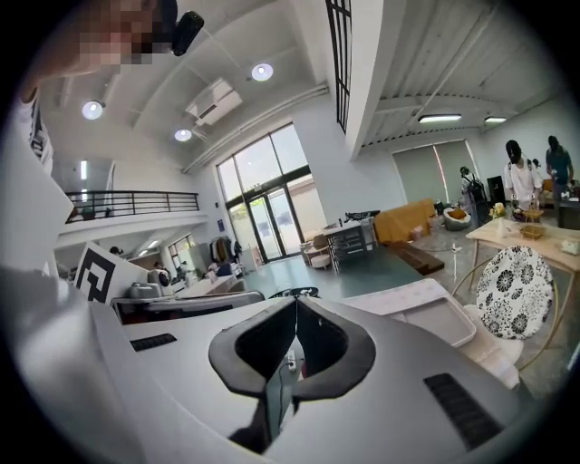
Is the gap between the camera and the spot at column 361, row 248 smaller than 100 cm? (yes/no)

No.

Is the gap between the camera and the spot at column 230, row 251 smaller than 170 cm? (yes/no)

No.

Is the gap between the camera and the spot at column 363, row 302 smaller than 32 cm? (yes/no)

No.

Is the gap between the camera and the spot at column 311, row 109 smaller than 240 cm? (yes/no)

No.

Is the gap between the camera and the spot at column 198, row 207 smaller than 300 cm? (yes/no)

No.

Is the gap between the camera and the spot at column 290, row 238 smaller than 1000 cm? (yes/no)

Yes.

